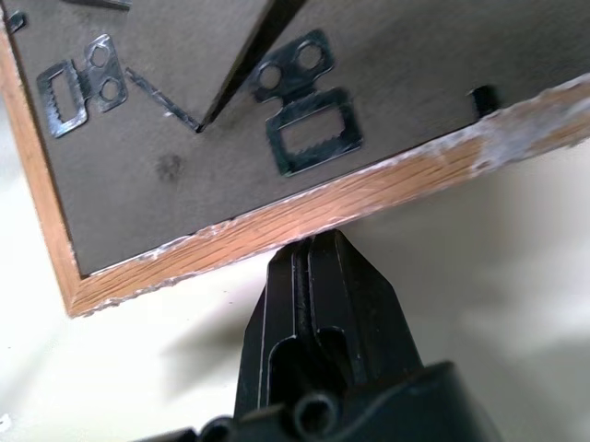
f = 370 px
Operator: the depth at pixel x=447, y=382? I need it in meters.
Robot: 0.062 meters.
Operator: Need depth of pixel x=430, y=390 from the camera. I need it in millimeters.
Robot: 58 millimeters.
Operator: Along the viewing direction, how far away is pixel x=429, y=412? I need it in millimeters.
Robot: 57 millimeters.
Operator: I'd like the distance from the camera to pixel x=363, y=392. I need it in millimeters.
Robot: 63 millimeters.
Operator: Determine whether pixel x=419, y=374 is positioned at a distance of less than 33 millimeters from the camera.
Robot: Nope.
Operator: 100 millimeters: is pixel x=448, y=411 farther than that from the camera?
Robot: Nope.
